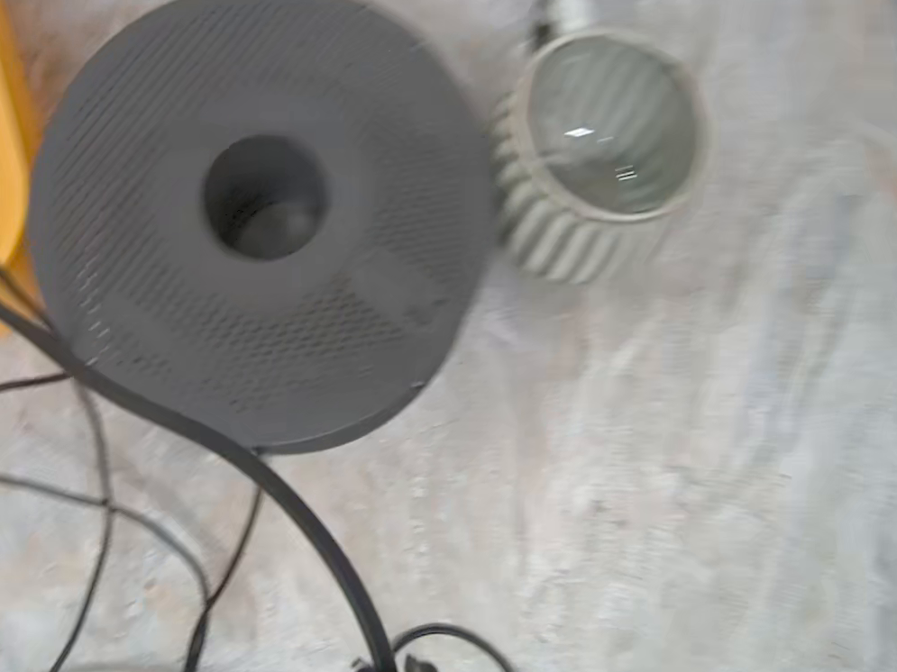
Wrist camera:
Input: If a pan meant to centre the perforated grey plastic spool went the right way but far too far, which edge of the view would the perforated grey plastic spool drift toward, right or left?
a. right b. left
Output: a
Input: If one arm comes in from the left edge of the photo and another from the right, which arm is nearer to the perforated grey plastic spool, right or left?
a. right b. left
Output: b
